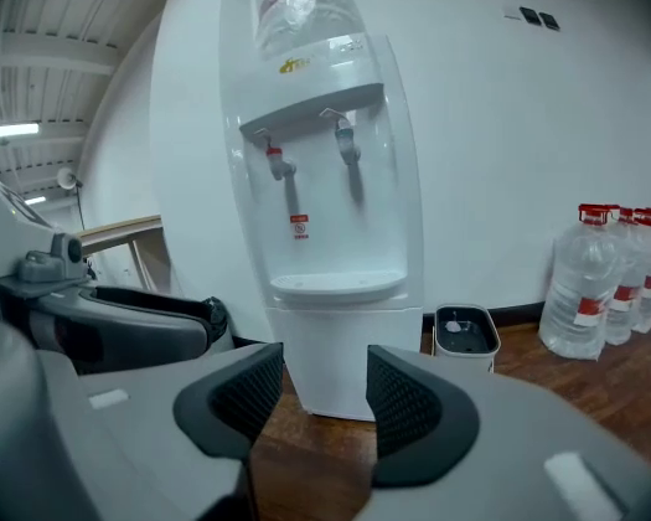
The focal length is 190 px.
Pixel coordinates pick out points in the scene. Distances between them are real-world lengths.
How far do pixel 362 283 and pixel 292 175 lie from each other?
0.687ft

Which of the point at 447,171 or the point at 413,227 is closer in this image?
the point at 413,227

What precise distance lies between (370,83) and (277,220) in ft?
0.85

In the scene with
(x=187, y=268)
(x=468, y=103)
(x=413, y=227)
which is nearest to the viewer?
(x=413, y=227)

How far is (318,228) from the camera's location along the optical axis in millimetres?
310

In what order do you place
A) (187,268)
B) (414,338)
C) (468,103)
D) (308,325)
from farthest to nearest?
(187,268)
(468,103)
(308,325)
(414,338)

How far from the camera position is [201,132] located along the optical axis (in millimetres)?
485

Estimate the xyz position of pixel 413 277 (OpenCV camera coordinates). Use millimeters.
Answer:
(131, 26, 262)

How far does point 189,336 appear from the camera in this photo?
7.9cm

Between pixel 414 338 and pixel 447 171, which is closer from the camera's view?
pixel 414 338

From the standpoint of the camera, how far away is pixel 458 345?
427 mm

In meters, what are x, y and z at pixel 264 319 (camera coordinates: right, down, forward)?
(-0.212, 0.206, 0.622)

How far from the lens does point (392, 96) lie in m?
0.19

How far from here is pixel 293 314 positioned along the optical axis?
340 mm

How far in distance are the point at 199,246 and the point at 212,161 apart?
1.033ft

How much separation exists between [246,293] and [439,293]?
0.68 meters

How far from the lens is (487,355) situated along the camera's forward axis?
1.051 ft

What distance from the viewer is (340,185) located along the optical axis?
0.28 metres

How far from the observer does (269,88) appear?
0.22 metres

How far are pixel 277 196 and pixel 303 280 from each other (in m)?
0.15

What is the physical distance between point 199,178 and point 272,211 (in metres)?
0.45

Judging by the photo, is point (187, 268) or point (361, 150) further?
point (187, 268)

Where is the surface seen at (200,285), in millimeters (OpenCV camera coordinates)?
(-526, 110, 700)
